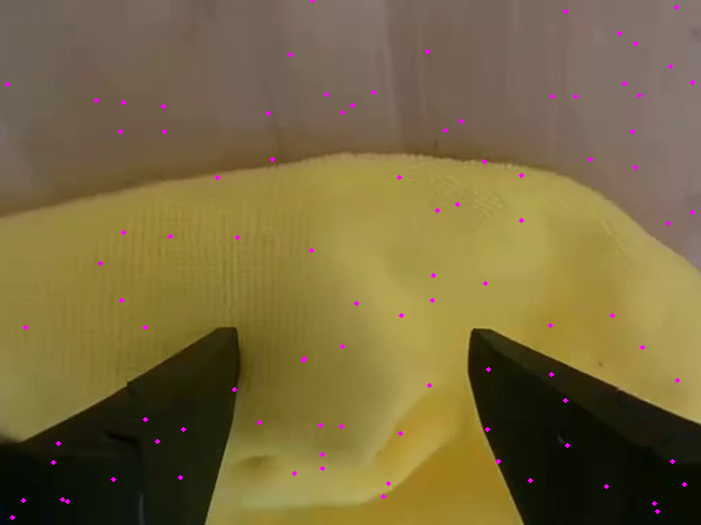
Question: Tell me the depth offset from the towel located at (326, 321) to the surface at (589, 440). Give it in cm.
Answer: about -4.6 cm

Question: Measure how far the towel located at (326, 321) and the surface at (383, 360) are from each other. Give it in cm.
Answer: about 1.8 cm

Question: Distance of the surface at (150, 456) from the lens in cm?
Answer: about 6.0 cm

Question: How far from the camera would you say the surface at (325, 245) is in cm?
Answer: about 11.3 cm

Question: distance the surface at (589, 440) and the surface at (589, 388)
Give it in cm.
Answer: about 1.1 cm

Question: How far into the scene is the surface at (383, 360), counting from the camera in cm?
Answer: about 12.1 cm

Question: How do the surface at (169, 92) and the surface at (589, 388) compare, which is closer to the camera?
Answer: the surface at (589, 388)

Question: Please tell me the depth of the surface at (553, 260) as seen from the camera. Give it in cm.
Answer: about 14.1 cm

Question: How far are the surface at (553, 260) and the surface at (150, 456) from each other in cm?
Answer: about 12.0 cm

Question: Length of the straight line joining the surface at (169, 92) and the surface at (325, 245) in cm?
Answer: about 5.3 cm

